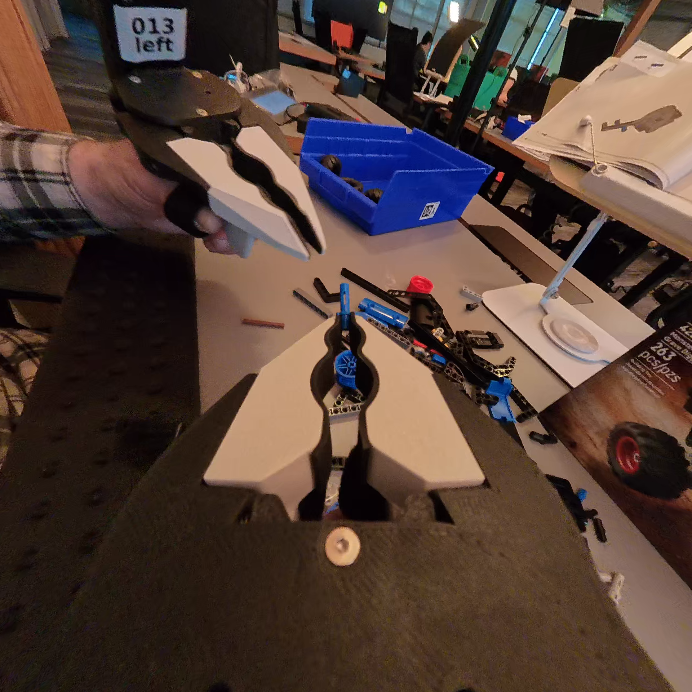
> Looking at this photo, is the blue bin near column 412, row 202 farther from the camera than the blue wheel hub near column 346, row 368?
[A] No
[B] Yes
B
> Quick one: the grey table near column 262, row 293 nearer the lens than the small blue pin near column 344, row 299?
[A] No
[B] Yes
A
> Please tell me whether pixel column 468, row 512 or pixel column 518, row 379 is farther from the camera.
[A] pixel column 518, row 379
[B] pixel column 468, row 512
A
> Need to know if pixel column 477, row 133 is further from the camera than pixel column 630, row 53.
[A] Yes
[B] No
A
